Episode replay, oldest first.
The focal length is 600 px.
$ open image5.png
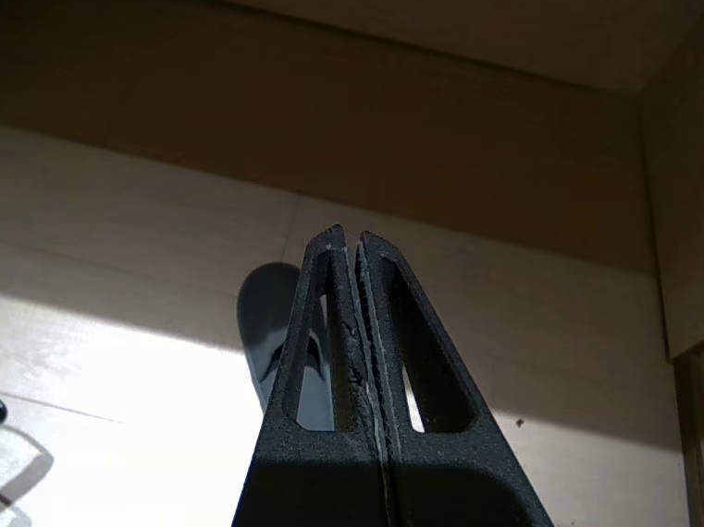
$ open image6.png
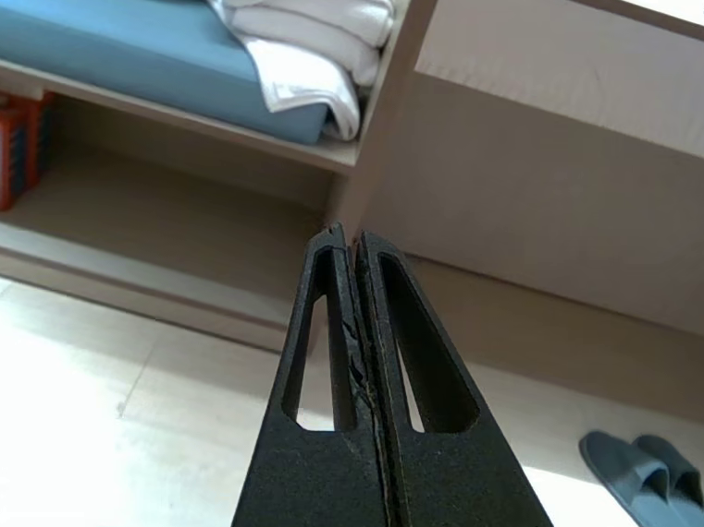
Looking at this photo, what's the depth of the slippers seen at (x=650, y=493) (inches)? 44.9 in
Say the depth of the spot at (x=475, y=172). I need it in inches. 60.0 in
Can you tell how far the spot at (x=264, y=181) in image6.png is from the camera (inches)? 59.6 in
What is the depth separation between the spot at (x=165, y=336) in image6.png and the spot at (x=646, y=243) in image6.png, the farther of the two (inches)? 18.8 in
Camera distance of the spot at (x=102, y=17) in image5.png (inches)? 39.8 in
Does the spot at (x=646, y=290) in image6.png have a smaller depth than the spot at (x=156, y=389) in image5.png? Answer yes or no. no
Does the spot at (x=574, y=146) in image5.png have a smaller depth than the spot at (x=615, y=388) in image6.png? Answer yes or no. yes
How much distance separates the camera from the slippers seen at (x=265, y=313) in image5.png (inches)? 29.3 in
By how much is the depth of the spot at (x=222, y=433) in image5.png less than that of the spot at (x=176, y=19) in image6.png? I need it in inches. 13.1 in
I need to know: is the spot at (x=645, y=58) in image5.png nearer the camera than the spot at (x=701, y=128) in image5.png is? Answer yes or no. no
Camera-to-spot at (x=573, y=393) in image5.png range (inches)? 31.7 in
